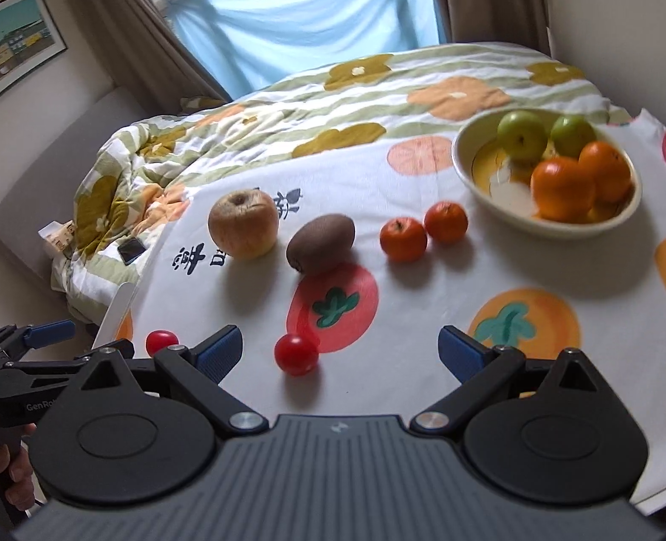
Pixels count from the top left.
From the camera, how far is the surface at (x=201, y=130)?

Approx. 1.095 m.

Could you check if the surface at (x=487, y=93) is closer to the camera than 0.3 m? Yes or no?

No.

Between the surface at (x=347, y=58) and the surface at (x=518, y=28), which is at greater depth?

The surface at (x=347, y=58).

